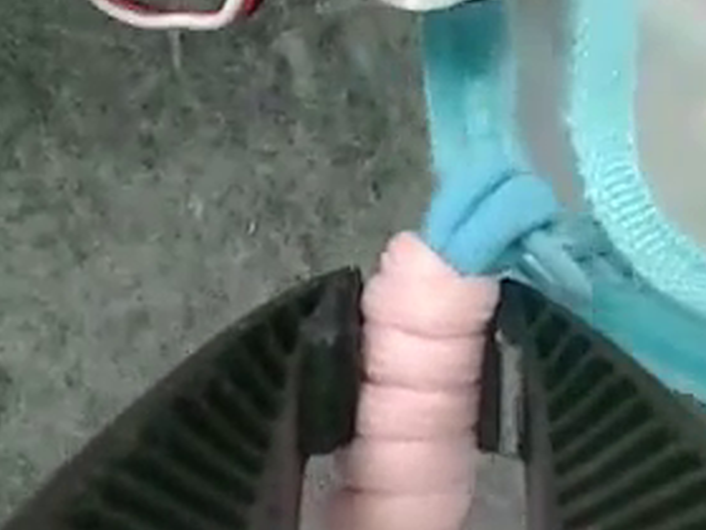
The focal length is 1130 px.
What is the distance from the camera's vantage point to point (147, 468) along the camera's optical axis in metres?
0.101

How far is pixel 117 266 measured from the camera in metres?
0.267

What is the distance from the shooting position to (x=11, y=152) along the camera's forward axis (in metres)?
0.264

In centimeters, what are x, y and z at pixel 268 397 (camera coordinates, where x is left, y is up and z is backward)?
(0.8, -1.3, -11.5)

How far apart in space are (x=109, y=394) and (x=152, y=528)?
0.576 ft

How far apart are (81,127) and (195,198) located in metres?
0.030

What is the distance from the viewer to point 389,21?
0.896ft

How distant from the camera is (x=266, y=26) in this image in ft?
0.886

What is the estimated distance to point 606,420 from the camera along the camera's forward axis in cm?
10.9

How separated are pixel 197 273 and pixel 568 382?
0.538ft

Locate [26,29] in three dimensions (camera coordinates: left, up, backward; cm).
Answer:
(7.3, 5.4, -26.4)

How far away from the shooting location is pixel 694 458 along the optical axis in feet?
0.331

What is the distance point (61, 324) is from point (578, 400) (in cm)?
17.5

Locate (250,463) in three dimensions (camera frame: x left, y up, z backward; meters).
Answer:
(0.009, -0.017, -0.106)

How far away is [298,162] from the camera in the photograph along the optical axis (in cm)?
27.2

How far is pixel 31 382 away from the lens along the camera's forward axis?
0.265 meters

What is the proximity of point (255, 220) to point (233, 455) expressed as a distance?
0.167 metres
